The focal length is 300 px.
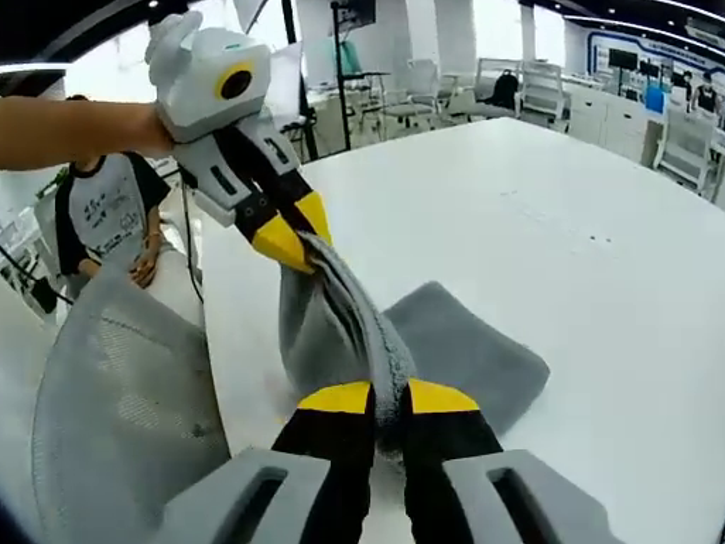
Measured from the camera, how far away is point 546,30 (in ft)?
12.82

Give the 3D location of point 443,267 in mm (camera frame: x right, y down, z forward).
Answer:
(113, -5, 412)

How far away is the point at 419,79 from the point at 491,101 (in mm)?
1085

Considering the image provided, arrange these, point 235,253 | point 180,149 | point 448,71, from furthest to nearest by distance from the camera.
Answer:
point 448,71, point 235,253, point 180,149

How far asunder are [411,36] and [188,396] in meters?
4.98

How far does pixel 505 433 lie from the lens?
0.23 m

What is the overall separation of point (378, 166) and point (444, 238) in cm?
36.2

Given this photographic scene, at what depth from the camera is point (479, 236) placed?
453mm

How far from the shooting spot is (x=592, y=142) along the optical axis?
186.8 centimetres

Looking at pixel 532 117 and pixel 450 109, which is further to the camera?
pixel 450 109

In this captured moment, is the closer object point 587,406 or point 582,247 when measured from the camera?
point 587,406

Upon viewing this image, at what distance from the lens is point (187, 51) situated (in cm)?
11.6

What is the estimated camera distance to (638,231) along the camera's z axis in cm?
38.9

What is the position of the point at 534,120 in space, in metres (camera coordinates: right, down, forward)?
(1.668, -1.450, 2.286)

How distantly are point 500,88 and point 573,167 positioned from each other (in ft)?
7.25

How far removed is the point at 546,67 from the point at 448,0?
2271 mm

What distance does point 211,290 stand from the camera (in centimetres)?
45.0

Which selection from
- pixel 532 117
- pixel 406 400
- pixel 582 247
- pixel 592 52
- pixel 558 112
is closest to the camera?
pixel 406 400

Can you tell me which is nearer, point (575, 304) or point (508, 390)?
point (508, 390)

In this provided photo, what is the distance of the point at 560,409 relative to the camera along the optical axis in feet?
0.74

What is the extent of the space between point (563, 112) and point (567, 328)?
109.70 inches

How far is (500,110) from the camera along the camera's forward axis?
2.14m

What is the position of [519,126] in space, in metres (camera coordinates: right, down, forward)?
(0.602, -0.555, 0.941)
